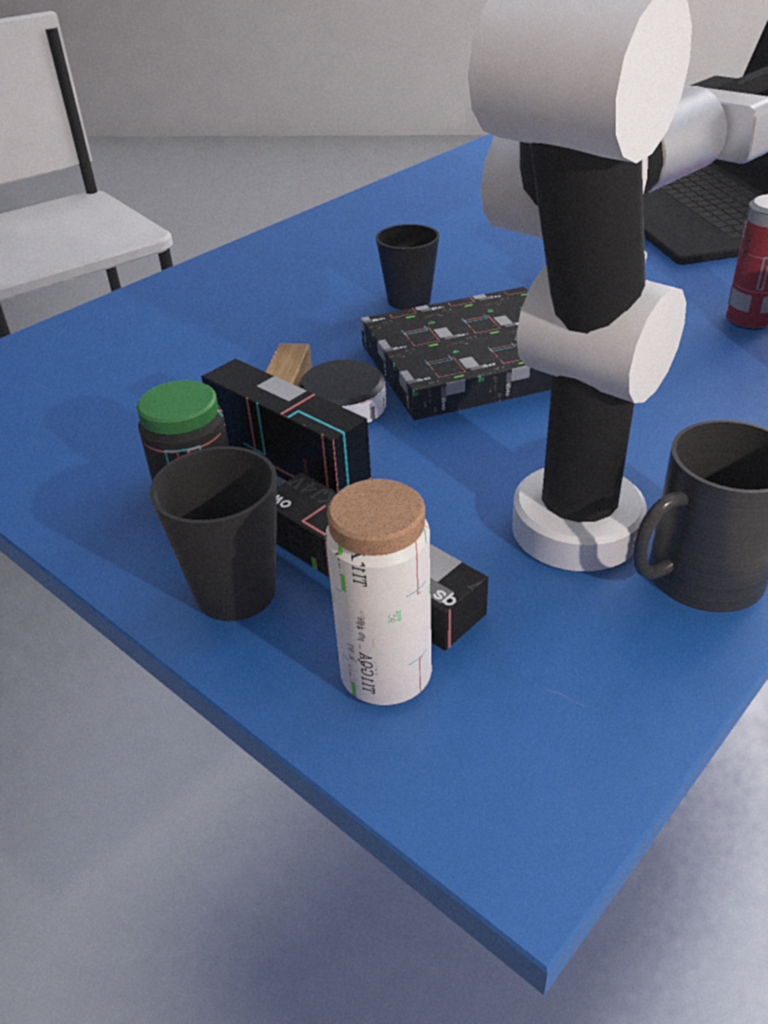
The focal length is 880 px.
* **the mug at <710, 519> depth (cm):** 60.3
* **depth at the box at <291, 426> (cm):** 73.0
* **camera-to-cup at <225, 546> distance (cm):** 60.6
